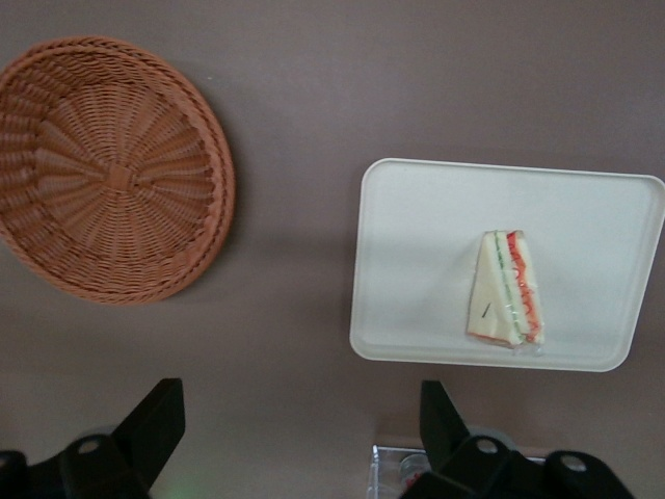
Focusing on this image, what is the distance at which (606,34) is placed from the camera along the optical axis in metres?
0.454

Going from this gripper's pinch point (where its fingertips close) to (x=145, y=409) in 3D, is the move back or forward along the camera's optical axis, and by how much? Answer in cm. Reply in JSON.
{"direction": "back", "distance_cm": 4.0}

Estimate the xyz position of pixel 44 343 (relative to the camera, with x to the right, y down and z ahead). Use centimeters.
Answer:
(-40.3, 12.3, 55.5)

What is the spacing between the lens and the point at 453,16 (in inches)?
17.75

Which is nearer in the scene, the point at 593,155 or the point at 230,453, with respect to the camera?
the point at 593,155

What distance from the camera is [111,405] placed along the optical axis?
57.8 cm

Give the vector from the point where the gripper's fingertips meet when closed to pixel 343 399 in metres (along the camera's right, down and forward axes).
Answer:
(0.024, 0.153, 0.408)

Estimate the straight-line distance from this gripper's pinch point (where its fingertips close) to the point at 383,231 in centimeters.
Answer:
36.3

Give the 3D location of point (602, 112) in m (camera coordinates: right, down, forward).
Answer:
(0.316, -0.168, 0.473)

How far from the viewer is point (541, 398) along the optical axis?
56.7 cm

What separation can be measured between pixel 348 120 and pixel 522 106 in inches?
8.08

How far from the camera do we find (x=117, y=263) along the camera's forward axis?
51.2cm

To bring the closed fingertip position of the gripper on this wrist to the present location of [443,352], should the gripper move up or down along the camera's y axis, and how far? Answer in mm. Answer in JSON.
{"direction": "down", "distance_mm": 81}

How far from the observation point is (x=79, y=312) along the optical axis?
1.780ft

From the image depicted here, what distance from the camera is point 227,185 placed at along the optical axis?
44.0cm

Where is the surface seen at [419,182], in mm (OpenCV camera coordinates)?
(103, -89, 494)

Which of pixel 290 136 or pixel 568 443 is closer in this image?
pixel 290 136

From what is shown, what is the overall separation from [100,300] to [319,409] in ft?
1.056

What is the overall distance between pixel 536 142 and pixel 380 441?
17.95 inches

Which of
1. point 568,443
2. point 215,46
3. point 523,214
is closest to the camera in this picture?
point 215,46

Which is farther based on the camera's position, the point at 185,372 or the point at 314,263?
the point at 185,372

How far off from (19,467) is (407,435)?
22.02 inches

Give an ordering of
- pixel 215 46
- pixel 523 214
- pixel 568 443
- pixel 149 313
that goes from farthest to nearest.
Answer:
pixel 568 443, pixel 149 313, pixel 523 214, pixel 215 46

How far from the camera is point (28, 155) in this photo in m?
0.476

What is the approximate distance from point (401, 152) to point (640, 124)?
0.284 metres

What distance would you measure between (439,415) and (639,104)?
53.0cm

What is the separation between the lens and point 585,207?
1.643 feet
